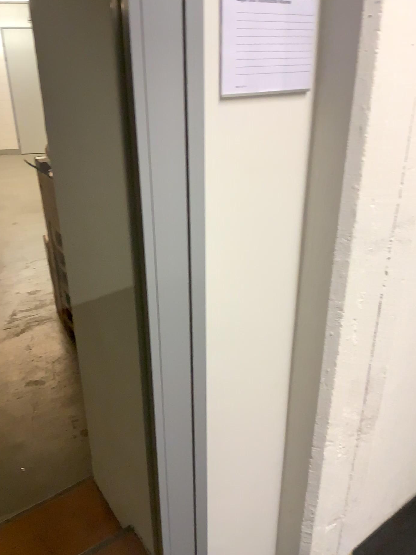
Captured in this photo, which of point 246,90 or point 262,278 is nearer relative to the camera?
point 246,90

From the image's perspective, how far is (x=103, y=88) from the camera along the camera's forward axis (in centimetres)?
107

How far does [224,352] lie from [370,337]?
1.27 ft

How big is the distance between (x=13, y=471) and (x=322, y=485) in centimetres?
166

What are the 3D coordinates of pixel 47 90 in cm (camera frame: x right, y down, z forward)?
(-45, -53, 133)

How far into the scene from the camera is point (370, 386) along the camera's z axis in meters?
1.31

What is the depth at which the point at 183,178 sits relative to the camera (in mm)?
846

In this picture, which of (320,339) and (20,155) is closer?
(320,339)

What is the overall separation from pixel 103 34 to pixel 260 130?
422 millimetres

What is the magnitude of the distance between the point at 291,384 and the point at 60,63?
1.04 meters

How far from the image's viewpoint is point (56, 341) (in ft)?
11.0

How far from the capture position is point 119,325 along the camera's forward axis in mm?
1422

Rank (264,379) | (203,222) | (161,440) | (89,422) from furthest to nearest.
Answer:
(89,422)
(264,379)
(161,440)
(203,222)

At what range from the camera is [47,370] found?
10.1 ft

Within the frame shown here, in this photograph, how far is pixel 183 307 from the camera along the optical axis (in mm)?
953

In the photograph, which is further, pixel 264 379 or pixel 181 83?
pixel 264 379

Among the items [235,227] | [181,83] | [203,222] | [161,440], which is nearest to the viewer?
[181,83]

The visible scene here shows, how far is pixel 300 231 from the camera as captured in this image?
1063mm

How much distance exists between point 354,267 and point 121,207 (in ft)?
1.86

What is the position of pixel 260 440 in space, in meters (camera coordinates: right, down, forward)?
(0.14, 0.44, 1.29)

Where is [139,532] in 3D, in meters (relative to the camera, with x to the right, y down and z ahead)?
(-0.24, 0.87, 1.65)

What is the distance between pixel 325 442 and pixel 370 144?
2.57 feet

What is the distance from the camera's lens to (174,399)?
1035mm
